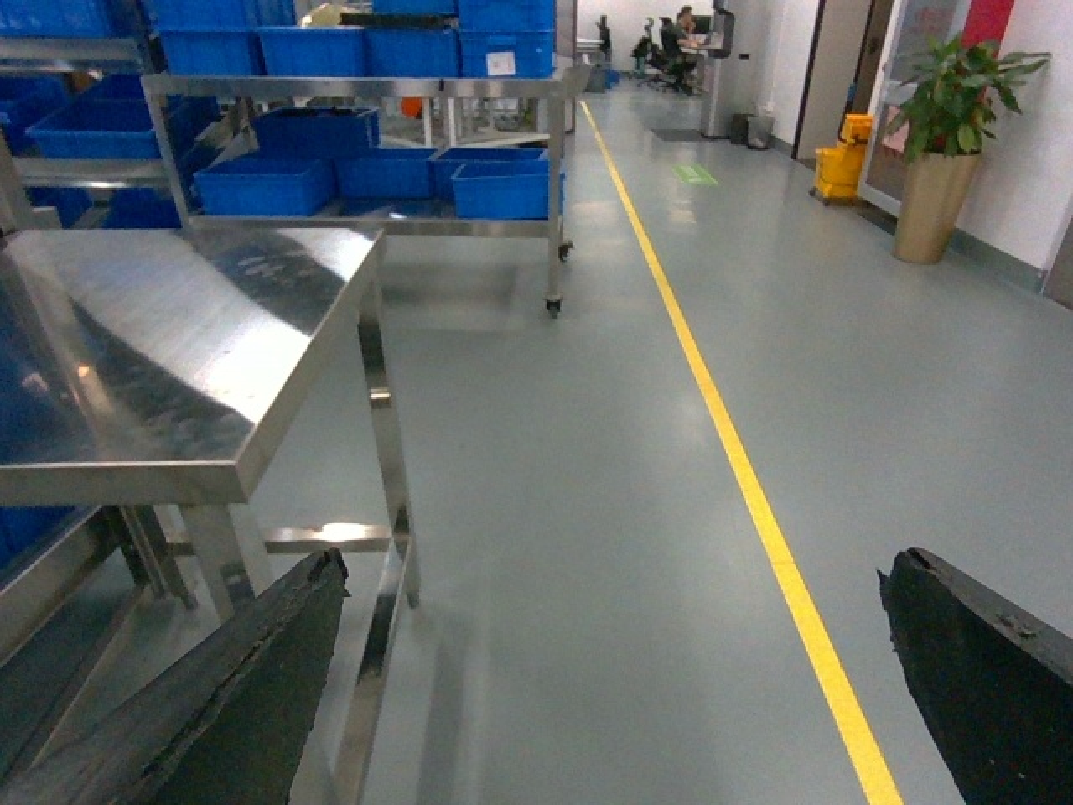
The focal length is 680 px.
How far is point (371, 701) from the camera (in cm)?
102.3
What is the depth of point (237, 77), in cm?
237.7
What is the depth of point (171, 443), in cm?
51.4
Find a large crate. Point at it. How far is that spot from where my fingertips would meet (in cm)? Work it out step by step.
Where the fingertips would meet: pixel (607, 570), depth: about 10.1 cm
Large crate: pixel (523, 54), depth: about 247.7 cm
Ahead = object depth - fingertip depth = 247.7 - 10.1 = 237.6 cm
Right of the fingertips: about -9.7 cm
Down from the fingertips: about -136.7 cm
Distance = sqrt(ahead^2 + right^2 + down^2) = sqrt(237.6^2 + (-9.7)^2 + (-136.7)^2) = 274.3 cm
